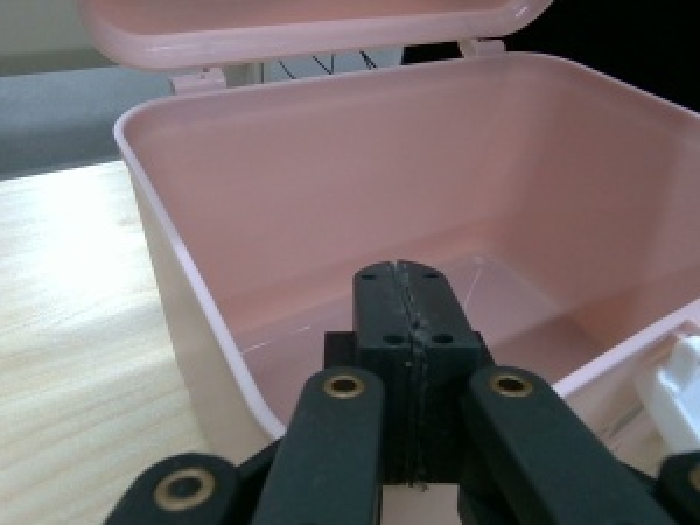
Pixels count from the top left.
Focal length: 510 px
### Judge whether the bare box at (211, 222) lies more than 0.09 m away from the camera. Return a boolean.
true

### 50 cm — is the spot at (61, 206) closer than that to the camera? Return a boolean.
true

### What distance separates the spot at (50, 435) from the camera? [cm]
21.3 cm

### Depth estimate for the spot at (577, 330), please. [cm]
27.2 cm

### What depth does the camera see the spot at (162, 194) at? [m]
0.194 m

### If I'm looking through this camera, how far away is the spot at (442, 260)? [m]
0.309 m

